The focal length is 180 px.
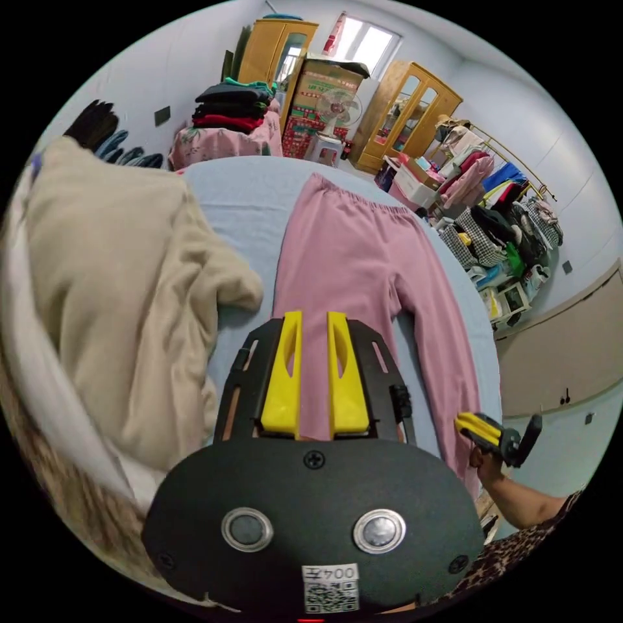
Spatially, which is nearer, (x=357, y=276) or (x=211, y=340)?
(x=211, y=340)

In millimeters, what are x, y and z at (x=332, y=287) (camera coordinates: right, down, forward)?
(29, -46, 283)

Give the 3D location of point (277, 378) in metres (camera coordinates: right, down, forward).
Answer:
(-0.016, 0.027, 0.078)

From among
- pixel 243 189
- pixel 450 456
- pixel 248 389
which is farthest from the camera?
pixel 243 189

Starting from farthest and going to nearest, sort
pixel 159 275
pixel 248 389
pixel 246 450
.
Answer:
pixel 159 275
pixel 248 389
pixel 246 450

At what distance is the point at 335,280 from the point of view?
0.29 m

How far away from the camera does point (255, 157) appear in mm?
395

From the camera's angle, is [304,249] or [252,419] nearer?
[252,419]

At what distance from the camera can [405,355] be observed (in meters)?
0.28

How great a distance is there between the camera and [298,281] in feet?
0.89

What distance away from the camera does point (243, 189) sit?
329mm

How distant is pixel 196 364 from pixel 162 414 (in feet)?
0.22

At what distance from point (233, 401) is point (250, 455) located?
27 mm

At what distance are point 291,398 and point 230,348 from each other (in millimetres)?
178

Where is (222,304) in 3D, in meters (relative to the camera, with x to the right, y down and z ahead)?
(-0.127, -0.019, 0.235)

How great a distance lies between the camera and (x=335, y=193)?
378mm

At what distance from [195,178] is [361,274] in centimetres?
45.4

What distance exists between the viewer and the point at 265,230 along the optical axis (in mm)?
302

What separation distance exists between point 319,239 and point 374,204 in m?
0.23

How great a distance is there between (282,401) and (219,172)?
20.65 inches

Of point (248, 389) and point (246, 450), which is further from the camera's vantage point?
point (248, 389)

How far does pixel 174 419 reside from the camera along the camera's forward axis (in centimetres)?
12.0

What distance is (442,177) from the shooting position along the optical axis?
1230mm
